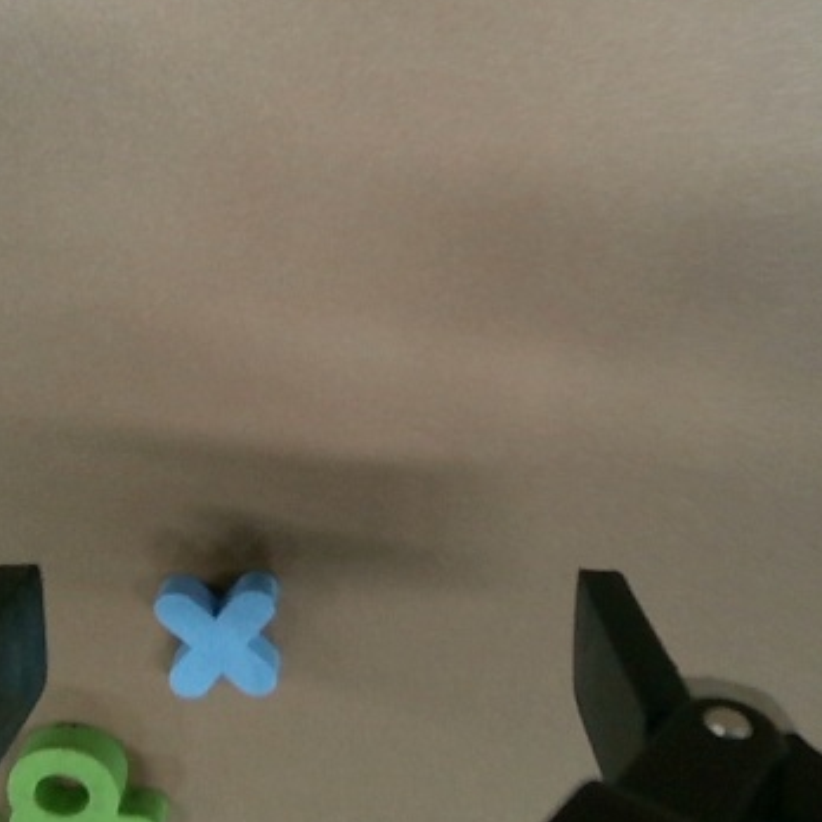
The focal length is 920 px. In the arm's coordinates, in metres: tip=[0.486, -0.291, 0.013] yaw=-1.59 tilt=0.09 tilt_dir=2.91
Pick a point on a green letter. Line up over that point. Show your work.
Green letter: pixel (76, 790)
Where the gripper would land: (318, 560)
Offset right in the picture ≈ -0.054 m
Offset up in the picture ≈ -0.054 m
Picture right, in the arm's axes = (cos(yaw), sin(yaw)) = (cos(-1.59), sin(-1.59)) = (-0.019, -1.000)
Picture up, in the arm's axes = (-sin(yaw), cos(yaw)) = (1.000, -0.019)
Move = offset right · picture right + offset up · picture up = -0.054 · (-0.019, -1.000) + (-0.054) · (1.000, -0.019) = (-0.053, 0.055) m
Target = tip + move = (0.486, -0.291) + (-0.053, 0.055) = (0.433, -0.236) m
Length of the move = √((-0.053)² + 0.055²) = 0.076 m
Lined up to begin with (within 0.02 m)? 0.076 ≥ 0.02, so no
